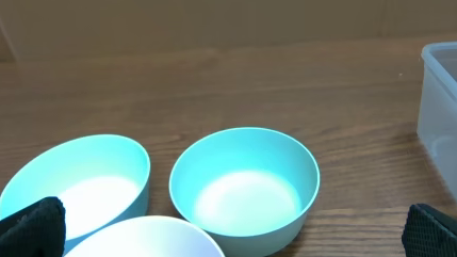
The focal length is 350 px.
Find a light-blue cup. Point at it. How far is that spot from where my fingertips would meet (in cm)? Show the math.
Where the fingertips would meet: at (234, 215), depth ~ 9.5 cm
Light-blue cup: at (244, 176), depth ~ 33.2 cm
Ahead = object depth - fingertip depth = 33.2 - 9.5 = 23.7 cm
Right of the fingertips ~ 0.7 cm
Down from the fingertips ~ 4.6 cm
Distance = sqrt(ahead**2 + right**2 + down**2) = sqrt(23.7**2 + 0.7**2 + 4.6**2) = 24.2 cm
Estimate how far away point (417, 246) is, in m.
0.09
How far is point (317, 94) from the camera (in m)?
0.46
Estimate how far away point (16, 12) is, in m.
0.59
